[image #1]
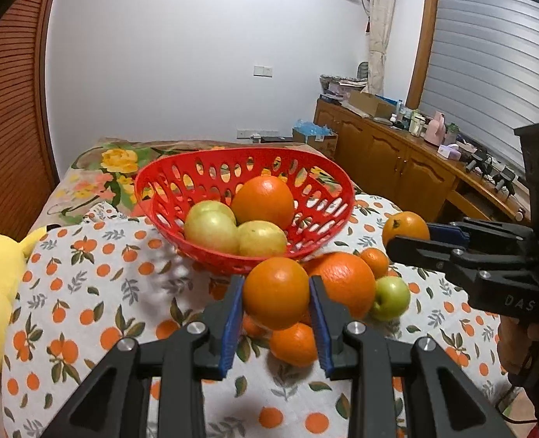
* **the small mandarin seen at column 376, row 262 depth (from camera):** 10.8 inches.
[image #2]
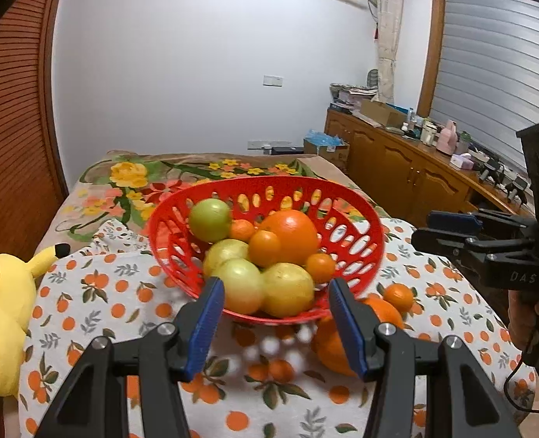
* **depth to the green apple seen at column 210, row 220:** 10.1 inches.
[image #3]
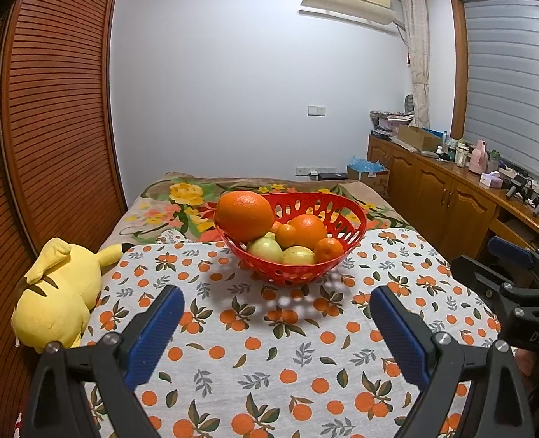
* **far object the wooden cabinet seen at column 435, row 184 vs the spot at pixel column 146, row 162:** The spot at pixel column 146, row 162.
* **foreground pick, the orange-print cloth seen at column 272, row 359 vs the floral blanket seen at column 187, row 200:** The orange-print cloth.
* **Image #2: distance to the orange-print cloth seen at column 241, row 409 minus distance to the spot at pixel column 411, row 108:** -55.2 inches.
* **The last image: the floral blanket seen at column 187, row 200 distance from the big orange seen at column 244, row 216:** 39.7 inches.
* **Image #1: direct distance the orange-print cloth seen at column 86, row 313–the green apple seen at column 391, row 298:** 13.0 inches.
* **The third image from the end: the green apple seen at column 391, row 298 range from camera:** 8.3 inches.
